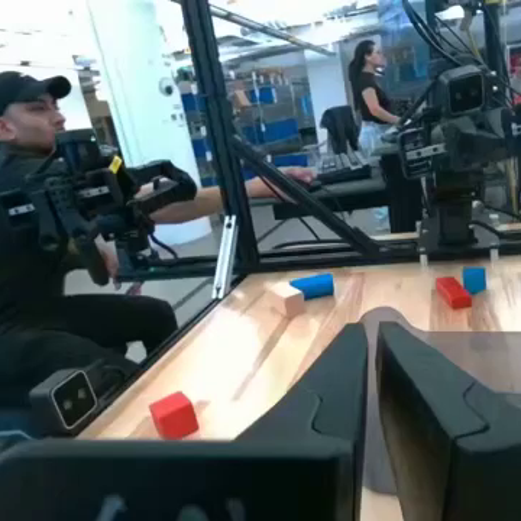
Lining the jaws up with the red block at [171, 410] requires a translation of 14.7 centimetres left and 20.7 centimetres down.
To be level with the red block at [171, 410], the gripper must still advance 24.0 centimetres.
